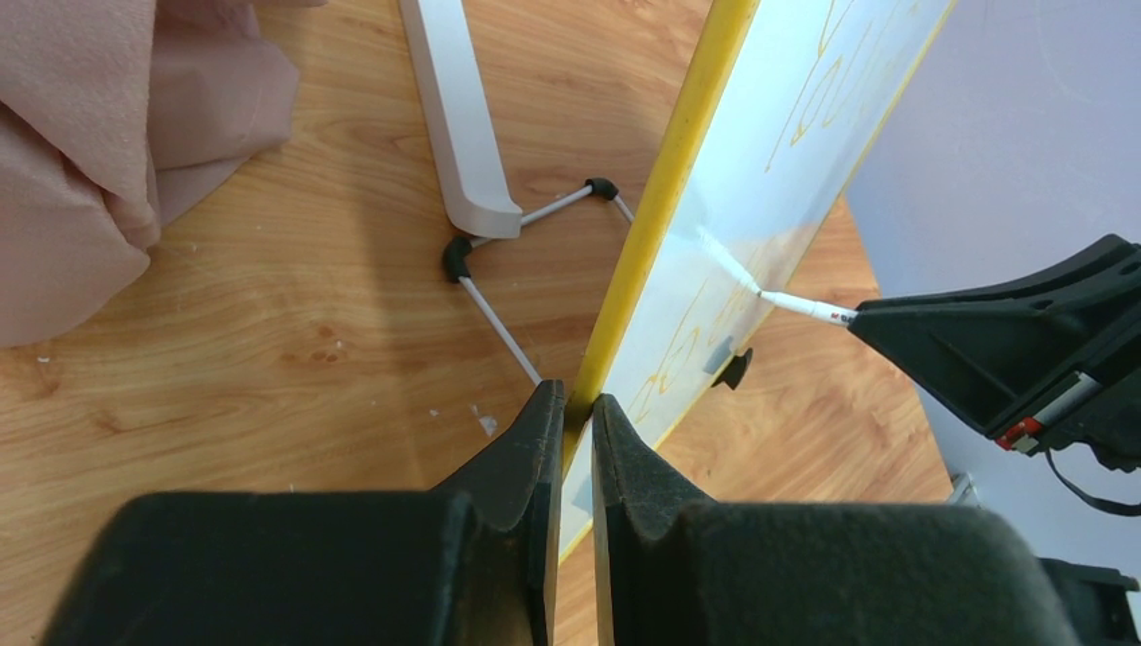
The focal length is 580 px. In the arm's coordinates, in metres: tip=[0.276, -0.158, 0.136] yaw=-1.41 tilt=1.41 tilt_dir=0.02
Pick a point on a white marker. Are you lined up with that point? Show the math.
White marker: pixel (825, 312)
Where the gripper would land, going straight down: (377, 481)
Offset right in the image ≈ 0.183 m
Offset up in the image ≈ 0.101 m
Image right, in the arm's axes = (cos(yaw), sin(yaw)) = (cos(-1.41), sin(-1.41)) = (0.160, -0.987)
Image up, in the arm's axes = (-sin(yaw), cos(yaw)) = (0.987, 0.160)
Move = offset right × image right + offset up × image up = 0.183 × (0.160, -0.987) + 0.101 × (0.987, 0.160) = (0.129, -0.164) m
Target = tip + move = (0.276, -0.158) + (0.129, -0.164) = (0.405, -0.322) m
Length of the move = √(0.129² + (-0.164)²) = 0.209 m
Lined up (within 0.02 m)? 0.209 ≥ 0.02, so no
